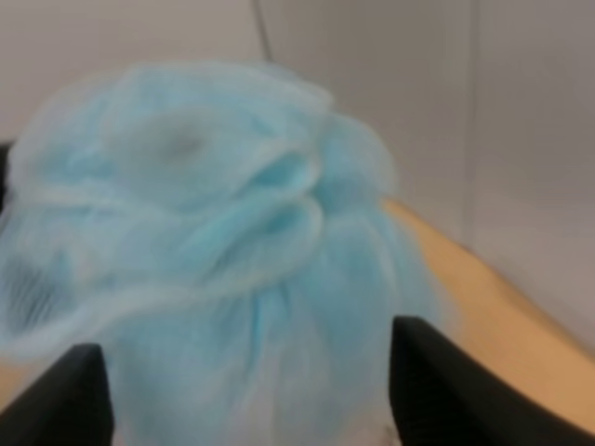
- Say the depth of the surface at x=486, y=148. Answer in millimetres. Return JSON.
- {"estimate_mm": 484}
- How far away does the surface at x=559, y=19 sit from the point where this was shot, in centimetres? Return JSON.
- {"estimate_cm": 35.9}
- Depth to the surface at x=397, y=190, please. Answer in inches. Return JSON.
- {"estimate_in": 24.7}
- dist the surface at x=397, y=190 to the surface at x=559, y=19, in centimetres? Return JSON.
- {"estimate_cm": 28.7}
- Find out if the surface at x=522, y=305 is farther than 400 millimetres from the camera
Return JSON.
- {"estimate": true}
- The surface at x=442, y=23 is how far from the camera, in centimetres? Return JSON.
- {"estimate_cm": 42.9}
